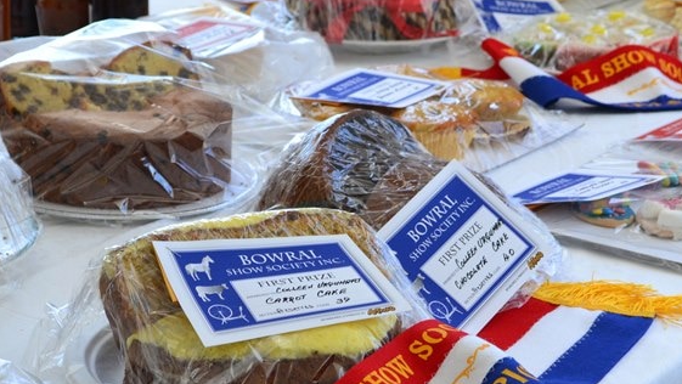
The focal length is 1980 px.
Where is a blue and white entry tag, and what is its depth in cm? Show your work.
Location: (274, 286)
Edges: (169, 283), (398, 291)
Size in pixels = sqrt((398 - 169)**2 + (291 - 283)**2) = 229 px
True size ~ 14.1 cm
Distance from the camera = focal length * true size / size in pixels = 1980 * 14.1 / 229 = 121.9 cm
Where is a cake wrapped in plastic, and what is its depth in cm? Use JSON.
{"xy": [117, 122], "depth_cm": 149.4}
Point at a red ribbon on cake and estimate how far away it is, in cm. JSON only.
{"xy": [384, 4], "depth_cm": 195.2}
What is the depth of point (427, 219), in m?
1.356
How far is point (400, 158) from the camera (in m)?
1.425
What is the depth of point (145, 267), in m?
1.215
